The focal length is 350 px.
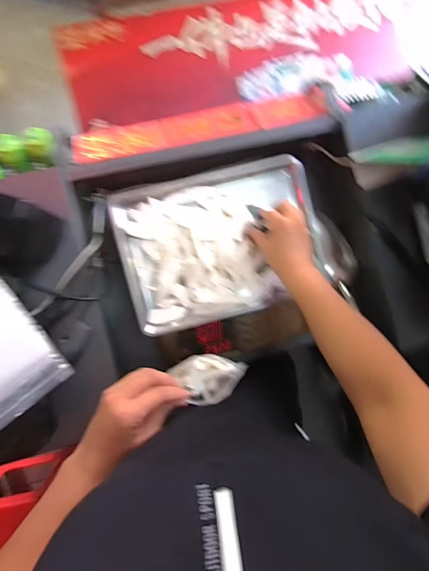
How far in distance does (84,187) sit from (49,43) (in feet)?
4.821

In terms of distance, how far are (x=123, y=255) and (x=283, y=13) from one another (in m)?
1.730

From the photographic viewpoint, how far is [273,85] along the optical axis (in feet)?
5.720

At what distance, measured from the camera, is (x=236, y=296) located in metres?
0.639

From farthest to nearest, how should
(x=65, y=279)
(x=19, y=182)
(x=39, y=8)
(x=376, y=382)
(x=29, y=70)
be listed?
(x=39, y=8), (x=29, y=70), (x=19, y=182), (x=65, y=279), (x=376, y=382)

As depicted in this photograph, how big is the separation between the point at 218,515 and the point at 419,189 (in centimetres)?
59.7

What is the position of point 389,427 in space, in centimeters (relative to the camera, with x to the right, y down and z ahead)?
(17.9, 14.5, 35.6)

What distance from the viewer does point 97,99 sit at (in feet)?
4.980

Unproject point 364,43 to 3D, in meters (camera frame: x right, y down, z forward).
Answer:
(0.794, -1.285, 1.850)

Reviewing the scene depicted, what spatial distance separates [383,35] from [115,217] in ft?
6.741

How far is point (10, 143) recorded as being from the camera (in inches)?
26.57

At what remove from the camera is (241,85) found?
66.29 inches

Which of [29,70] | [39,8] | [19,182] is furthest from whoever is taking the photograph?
[39,8]

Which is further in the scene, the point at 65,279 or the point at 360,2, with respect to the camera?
the point at 360,2

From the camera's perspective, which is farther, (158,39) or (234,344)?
(158,39)

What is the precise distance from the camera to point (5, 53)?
1509 mm

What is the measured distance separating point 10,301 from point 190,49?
160.3 cm

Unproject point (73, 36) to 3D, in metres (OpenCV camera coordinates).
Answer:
(-0.608, -1.079, 1.510)

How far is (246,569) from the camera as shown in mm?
204

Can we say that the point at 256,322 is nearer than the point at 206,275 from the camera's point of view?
No

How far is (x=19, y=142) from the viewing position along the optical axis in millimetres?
680

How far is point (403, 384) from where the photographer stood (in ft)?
1.246

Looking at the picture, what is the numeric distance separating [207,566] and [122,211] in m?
0.538
